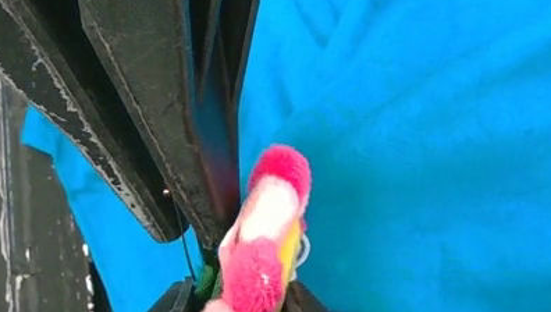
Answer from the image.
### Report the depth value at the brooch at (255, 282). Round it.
11 cm

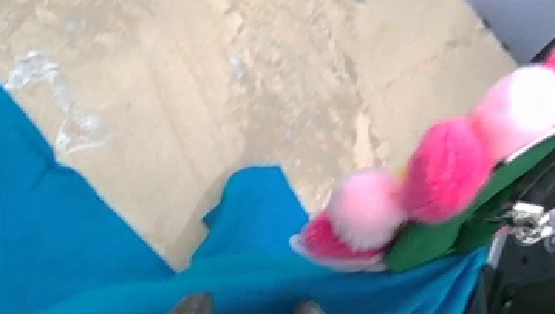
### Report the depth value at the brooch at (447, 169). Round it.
11 cm

